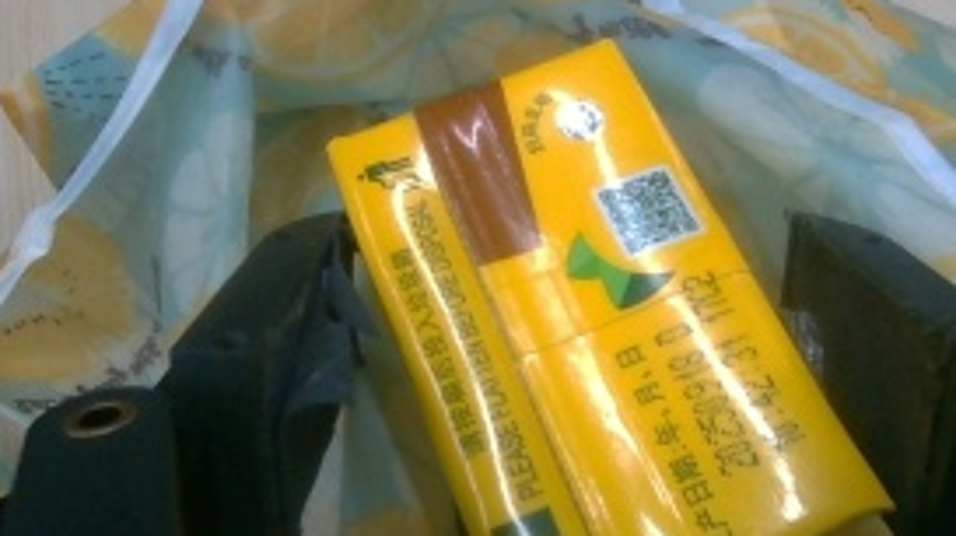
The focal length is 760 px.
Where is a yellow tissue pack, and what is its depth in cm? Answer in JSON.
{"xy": [653, 464], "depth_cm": 8.5}
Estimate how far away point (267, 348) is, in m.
0.066
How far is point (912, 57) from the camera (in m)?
0.229
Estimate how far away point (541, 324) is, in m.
0.092
